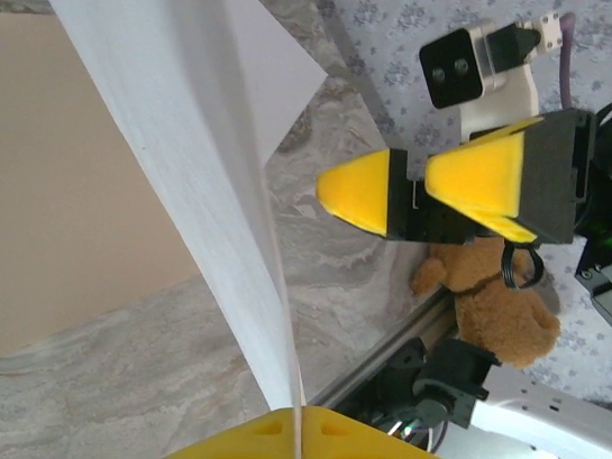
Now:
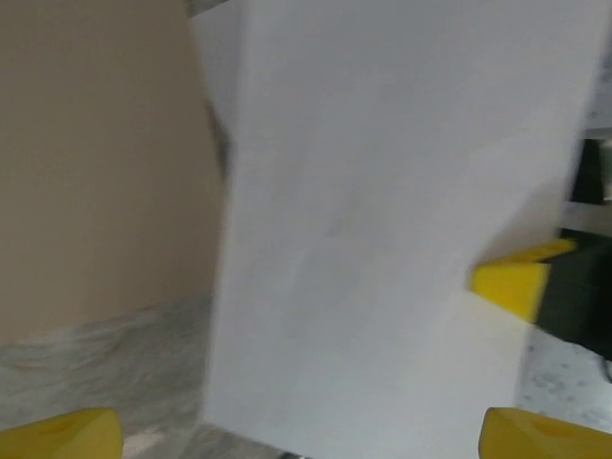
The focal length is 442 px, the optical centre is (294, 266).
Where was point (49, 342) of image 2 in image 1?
[32, 352]
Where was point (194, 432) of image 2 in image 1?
[186, 408]
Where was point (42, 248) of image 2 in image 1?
[10, 279]
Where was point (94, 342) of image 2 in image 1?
[72, 346]
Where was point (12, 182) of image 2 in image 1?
out of view
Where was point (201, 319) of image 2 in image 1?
[174, 309]
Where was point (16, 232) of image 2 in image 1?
out of view
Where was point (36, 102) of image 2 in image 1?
out of view
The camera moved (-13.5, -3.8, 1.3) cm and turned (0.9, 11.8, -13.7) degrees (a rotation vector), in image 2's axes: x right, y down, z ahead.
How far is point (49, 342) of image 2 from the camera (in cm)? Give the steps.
In image 1: (32, 352)
Lens distortion: small
With the camera's turn undone = (32, 352) rotated by (-0.9, -11.8, 13.7) degrees = (-128, 287)
Disparity in x = -128 - 49 = -177 px
Pixels from centre = -128 - 294 = -422 px
Depth = (focal length · move right - pixels from centre · move ahead) / disparity = (442 · (-13.5) - (-422) · 1.3) / (-177) = (-5967 - (-548.6)) / (-177) = -5418.4 / (-177) = 30.6 cm
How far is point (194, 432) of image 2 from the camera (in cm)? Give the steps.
In image 1: (186, 408)
Lens distortion: small
With the camera's turn undone = (186, 408) rotated by (-0.9, -11.8, 13.7) degrees = (47, 384)
Disparity in x = 47 - 194 = -147 px
Pixels from centre = 47 - 294 = -247 px
Depth = (focal length · move right - pixels from centre · move ahead) / disparity = (442 · (-13.5) - (-247) · 1.3) / (-147) = (-5967 - (-321.1)) / (-147) = -5645.9 / (-147) = 38.4 cm
